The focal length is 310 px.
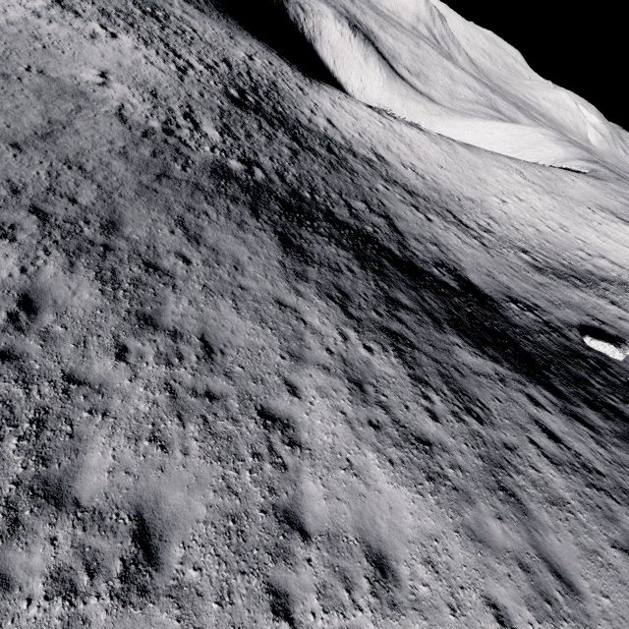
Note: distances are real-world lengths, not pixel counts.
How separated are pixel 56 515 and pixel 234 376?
394 cm

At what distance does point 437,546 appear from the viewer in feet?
21.0

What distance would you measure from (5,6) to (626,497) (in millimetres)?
36359

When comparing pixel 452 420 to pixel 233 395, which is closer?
pixel 233 395

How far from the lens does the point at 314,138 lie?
88.5ft

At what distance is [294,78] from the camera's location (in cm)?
3562

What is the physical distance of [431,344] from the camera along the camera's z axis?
38.3 feet

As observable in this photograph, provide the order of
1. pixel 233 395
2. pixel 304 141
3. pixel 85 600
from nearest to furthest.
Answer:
1. pixel 85 600
2. pixel 233 395
3. pixel 304 141

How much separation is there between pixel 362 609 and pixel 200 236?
11.2 meters

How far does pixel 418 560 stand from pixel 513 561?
2235 mm

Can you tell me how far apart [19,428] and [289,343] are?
19.7 ft

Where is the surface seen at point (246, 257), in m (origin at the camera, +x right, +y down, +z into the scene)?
(-2.54, -2.14, 11.69)

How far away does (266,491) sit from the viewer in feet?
20.6

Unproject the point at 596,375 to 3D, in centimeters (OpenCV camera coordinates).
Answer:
(1211, 264, 1353)

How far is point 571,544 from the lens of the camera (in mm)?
7227

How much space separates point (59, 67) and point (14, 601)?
22583 millimetres

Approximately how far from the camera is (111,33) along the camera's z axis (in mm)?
22000

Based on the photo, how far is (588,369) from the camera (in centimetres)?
1384

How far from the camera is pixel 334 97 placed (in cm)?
3722

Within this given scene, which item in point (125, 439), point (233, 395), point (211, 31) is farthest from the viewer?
point (211, 31)

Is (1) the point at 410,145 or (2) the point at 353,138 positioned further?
(1) the point at 410,145

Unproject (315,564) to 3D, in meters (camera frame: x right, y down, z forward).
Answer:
(0.03, 4.51, 5.68)

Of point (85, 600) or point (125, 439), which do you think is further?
point (125, 439)
